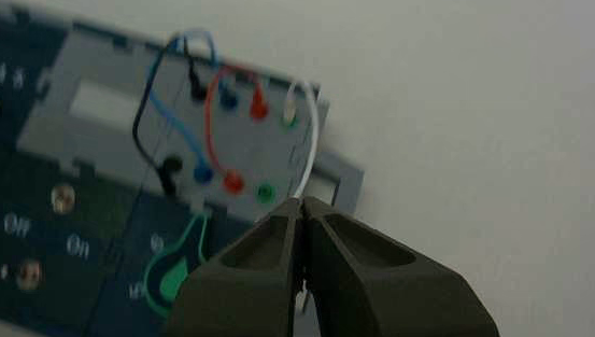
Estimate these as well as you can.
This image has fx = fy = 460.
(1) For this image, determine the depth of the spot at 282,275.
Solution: around 0.086 m
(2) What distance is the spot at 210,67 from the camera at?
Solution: around 0.335 m
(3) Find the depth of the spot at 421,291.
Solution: around 0.080 m
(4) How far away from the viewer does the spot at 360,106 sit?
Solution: around 0.425 m
